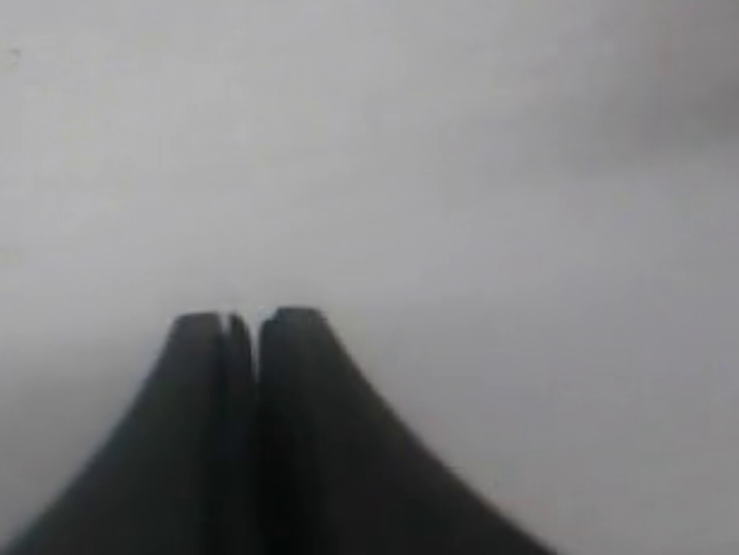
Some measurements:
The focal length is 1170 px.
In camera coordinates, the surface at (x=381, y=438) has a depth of 0.092 m.
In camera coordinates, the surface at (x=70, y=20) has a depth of 0.243 m.
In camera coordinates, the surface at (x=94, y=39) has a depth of 0.244 m.
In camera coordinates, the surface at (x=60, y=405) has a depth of 0.242 m.
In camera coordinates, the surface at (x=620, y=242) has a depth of 0.267 m.
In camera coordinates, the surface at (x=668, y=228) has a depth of 0.269 m.
